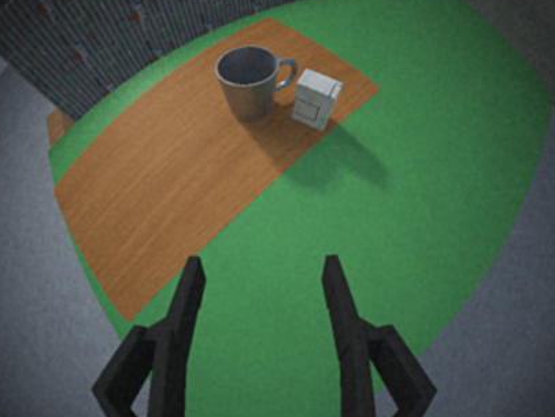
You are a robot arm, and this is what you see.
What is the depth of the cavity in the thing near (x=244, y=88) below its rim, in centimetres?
8.7
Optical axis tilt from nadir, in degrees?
14
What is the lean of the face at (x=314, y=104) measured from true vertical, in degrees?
0
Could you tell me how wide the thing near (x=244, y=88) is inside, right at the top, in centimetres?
7.5
